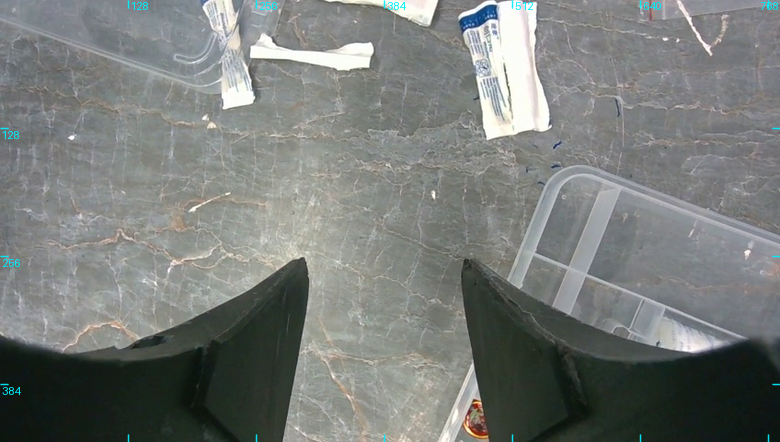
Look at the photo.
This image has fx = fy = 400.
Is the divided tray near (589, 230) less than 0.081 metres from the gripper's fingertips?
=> No.
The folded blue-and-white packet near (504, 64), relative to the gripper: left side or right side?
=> right
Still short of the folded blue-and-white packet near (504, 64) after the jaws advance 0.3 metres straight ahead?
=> No.
